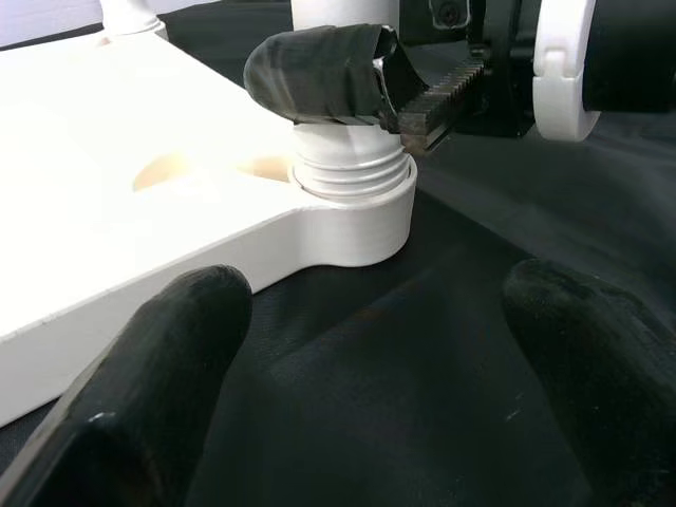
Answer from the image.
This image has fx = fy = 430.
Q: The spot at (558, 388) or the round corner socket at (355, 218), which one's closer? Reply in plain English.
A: The spot at (558, 388) is closer to the camera.
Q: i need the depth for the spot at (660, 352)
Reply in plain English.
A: I'd estimate 2.5 inches.
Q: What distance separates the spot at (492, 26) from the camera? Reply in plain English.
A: Around 4.7 inches.
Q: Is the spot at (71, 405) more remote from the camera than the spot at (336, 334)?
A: No
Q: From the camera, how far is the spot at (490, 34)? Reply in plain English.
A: That's 4.8 inches.
